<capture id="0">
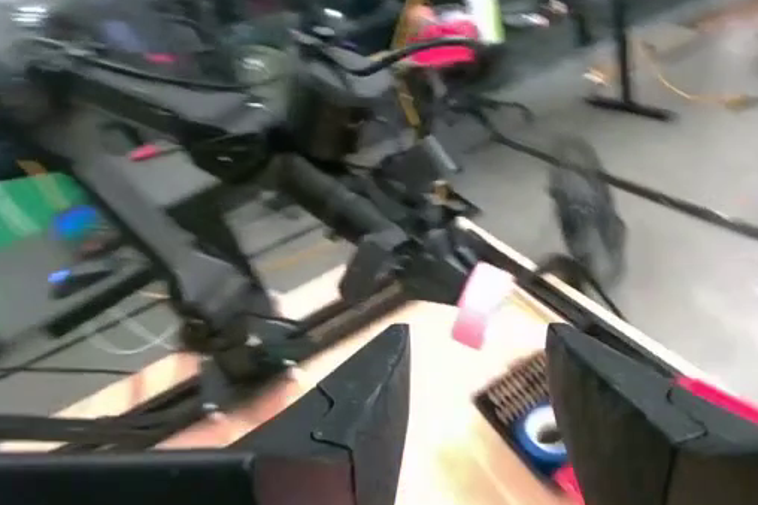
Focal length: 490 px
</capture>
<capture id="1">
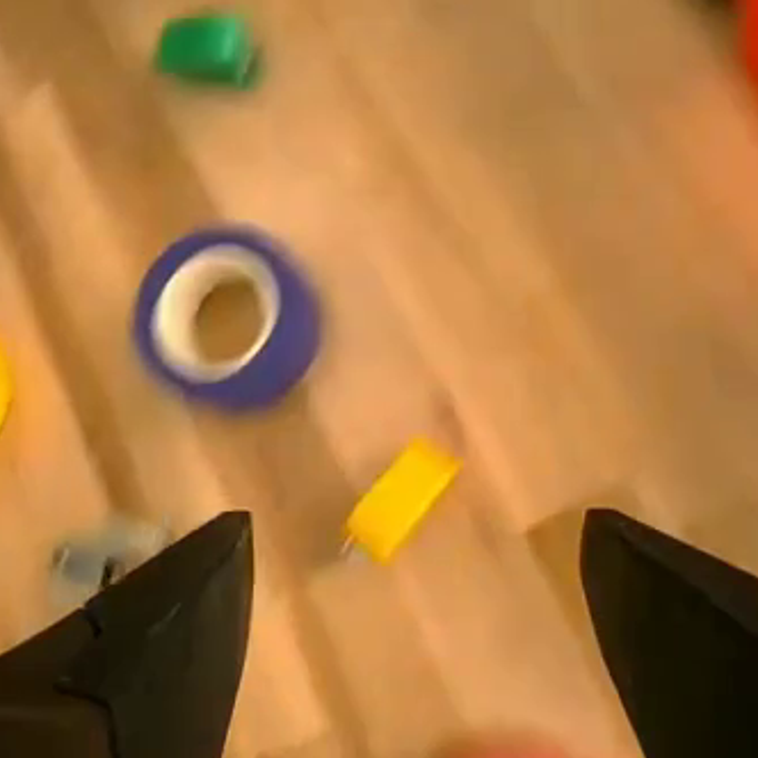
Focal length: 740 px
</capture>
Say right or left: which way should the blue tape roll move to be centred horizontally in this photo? right
